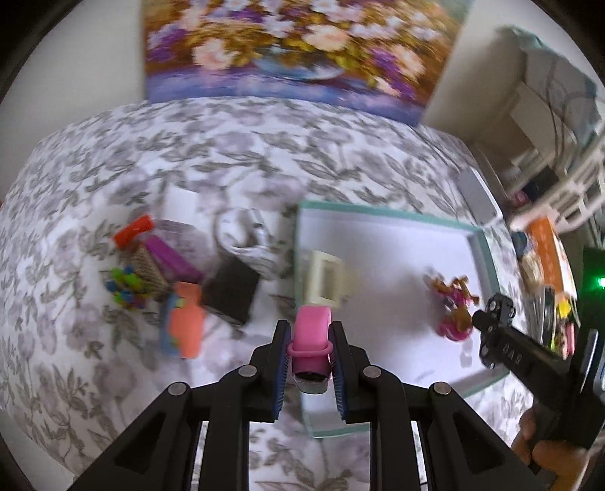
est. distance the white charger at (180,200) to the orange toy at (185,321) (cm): 12
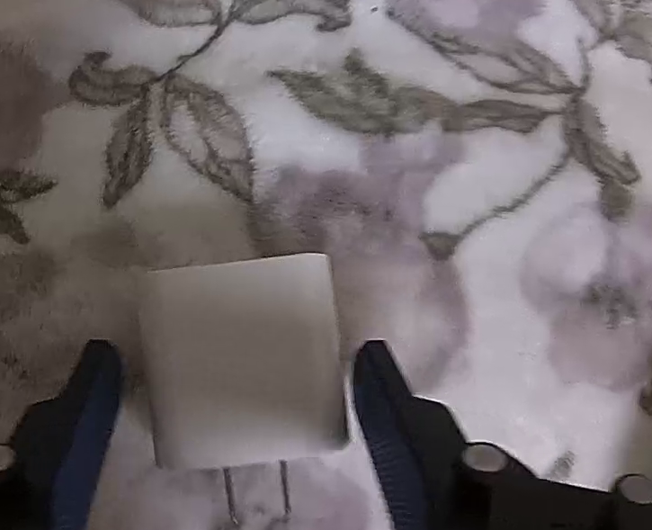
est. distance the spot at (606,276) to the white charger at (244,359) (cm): 11
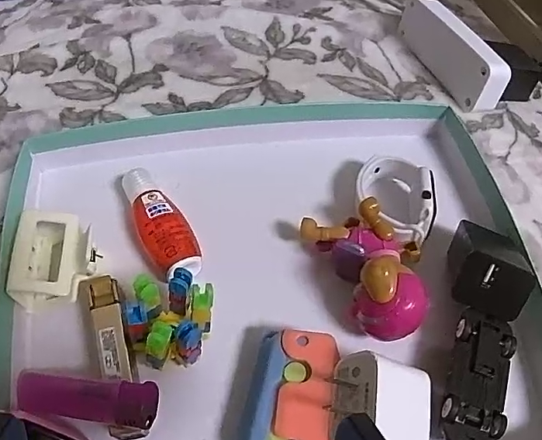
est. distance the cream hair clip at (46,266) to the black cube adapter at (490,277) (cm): 23
